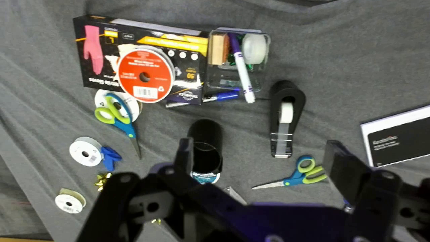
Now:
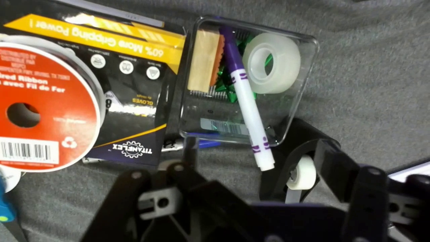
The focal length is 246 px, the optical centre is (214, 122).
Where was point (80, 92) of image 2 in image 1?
[164, 66]
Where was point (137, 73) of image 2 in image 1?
[187, 57]
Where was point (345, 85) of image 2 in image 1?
[317, 57]
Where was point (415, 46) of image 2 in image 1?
[364, 27]
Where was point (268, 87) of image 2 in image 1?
[251, 60]
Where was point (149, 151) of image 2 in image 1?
[196, 96]
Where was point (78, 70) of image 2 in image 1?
[163, 57]
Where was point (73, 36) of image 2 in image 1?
[161, 43]
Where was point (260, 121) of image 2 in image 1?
[248, 78]
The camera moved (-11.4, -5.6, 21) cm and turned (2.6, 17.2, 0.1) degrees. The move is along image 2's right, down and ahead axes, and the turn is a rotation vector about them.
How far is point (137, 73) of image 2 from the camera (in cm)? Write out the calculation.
In image 1: (187, 57)
Lens distortion: small
Without the rotation = (187, 57) rotated by (-2.6, -17.2, -0.1) degrees = (108, 64)
Disparity in x = 108 − 137 = -29 px
Pixels from centre = 108 − 214 = -106 px
Depth = (focal length × move right − pixels from centre × move ahead) ÷ disparity = (246 × (-11.4) − (-106) × 21) ÷ (-29) = (-2804.4 − (-2226)) ÷ (-29) = -578.4 ÷ (-29) = 19.9 cm
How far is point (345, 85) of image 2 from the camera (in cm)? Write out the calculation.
In image 1: (317, 57)
Lens distortion: small
Without the rotation = (317, 57) rotated by (-2.6, -17.2, -0.1) degrees = (237, 73)
Disparity in x = 237 − 345 = -108 px
Pixels from centre = 237 − 214 = 23 px
Depth = (focal length × move right − pixels from centre × move ahead) ÷ disparity = (246 × (-11.4) − 23 × 21) ÷ (-108) = (-2804.4 − 483) ÷ (-108) = -3287.4 ÷ (-108) = 30.4 cm
